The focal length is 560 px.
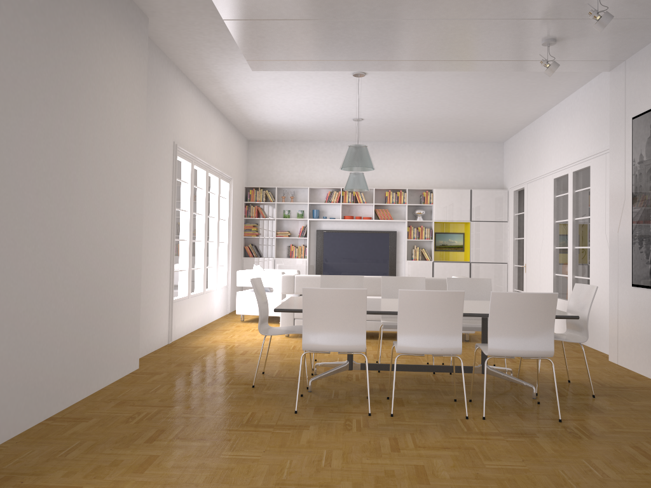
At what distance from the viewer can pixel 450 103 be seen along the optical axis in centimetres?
870

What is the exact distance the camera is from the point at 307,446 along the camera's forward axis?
344 cm

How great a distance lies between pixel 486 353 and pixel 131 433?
8.29 ft

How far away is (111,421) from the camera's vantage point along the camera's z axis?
3860 mm

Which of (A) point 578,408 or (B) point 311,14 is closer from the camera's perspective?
(A) point 578,408

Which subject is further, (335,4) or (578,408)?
(335,4)

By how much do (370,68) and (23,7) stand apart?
391 cm

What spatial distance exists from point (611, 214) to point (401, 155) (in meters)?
5.85

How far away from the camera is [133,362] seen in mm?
5413

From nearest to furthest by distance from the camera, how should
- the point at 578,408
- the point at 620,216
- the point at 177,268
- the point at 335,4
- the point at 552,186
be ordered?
the point at 578,408 → the point at 335,4 → the point at 620,216 → the point at 177,268 → the point at 552,186

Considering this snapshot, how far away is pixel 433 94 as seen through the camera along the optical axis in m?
8.23

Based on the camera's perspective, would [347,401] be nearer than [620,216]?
Yes

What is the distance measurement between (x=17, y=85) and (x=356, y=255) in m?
8.66

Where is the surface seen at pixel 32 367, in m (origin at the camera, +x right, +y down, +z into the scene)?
(-1.93, 0.89, 3.70)

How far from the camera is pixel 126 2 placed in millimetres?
5113

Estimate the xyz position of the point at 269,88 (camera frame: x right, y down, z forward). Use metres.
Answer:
(-0.79, -2.06, 8.05)

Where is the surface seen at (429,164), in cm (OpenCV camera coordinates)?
(218, -142, 1180)

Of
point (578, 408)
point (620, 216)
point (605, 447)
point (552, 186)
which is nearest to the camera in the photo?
point (605, 447)

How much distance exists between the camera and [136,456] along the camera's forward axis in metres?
3.23

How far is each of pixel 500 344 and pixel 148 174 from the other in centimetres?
413

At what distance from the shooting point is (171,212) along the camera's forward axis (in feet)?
23.1

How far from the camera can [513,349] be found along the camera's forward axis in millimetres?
4067

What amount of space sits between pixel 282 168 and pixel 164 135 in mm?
5331
